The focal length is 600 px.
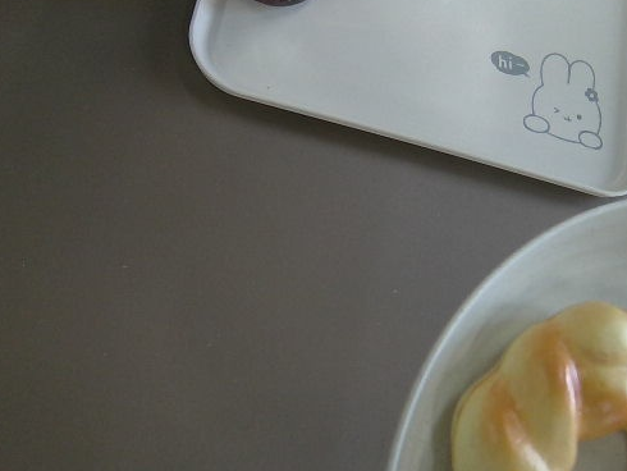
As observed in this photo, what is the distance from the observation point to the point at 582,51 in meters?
0.410

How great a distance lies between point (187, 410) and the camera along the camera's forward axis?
0.311m

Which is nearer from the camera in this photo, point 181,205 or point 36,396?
point 36,396

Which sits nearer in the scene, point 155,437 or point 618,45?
point 155,437

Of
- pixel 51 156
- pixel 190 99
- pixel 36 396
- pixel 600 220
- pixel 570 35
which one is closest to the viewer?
pixel 600 220

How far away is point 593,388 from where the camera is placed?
165 mm

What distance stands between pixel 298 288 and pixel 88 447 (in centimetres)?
13.2

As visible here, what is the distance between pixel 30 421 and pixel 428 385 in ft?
0.706

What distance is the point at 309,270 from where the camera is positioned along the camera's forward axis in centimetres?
34.0

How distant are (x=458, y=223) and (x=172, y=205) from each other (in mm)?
171

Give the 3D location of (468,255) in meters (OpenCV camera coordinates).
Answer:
(0.096, 0.012, 0.362)

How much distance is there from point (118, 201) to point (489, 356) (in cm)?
22.1

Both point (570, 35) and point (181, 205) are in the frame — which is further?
point (570, 35)

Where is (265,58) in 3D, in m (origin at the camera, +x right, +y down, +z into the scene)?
(-0.029, -0.106, 0.359)

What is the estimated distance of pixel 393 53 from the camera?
37.8cm

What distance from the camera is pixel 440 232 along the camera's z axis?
14.23 inches

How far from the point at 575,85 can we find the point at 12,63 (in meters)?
0.350

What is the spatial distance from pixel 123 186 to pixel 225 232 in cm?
6.0

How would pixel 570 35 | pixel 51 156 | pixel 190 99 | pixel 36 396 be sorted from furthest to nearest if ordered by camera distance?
1. pixel 570 35
2. pixel 190 99
3. pixel 51 156
4. pixel 36 396

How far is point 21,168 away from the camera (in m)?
0.318

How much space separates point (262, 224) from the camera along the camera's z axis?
33.9 centimetres

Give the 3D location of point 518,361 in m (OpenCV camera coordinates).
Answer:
(0.059, 0.036, 0.169)

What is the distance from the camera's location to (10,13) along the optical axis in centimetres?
33.4
